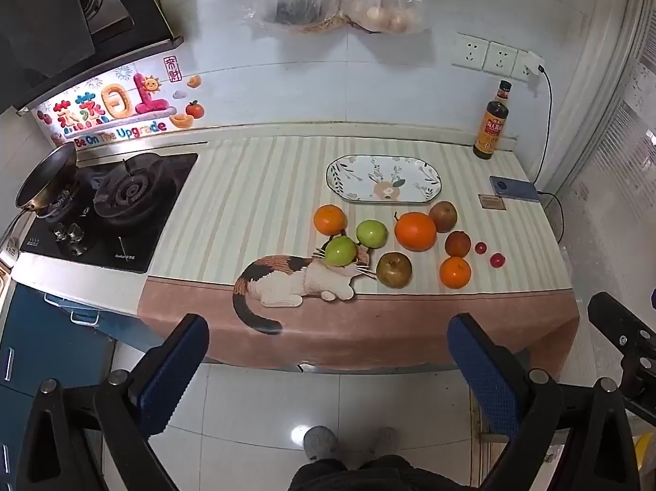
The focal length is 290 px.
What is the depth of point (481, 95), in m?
0.642
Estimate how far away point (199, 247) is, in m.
0.584
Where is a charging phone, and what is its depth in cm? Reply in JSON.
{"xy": [514, 189], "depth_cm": 65.9}
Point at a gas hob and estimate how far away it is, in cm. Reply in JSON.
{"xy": [113, 212], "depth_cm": 61.1}
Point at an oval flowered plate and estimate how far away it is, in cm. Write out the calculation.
Location: (349, 186)
Edge pixels: (325, 178), (441, 180)
Span in the image = sqrt((441 - 325)^2 + (180 - 178)^2) = 116 px
Real span ≈ 27.9 cm
Distance from the camera = focal length * real span / span in the image = 290 * 27.9 / 116 = 69.8 cm
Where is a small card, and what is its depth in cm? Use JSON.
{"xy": [492, 202], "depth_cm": 64.1}
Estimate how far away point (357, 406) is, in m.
1.027
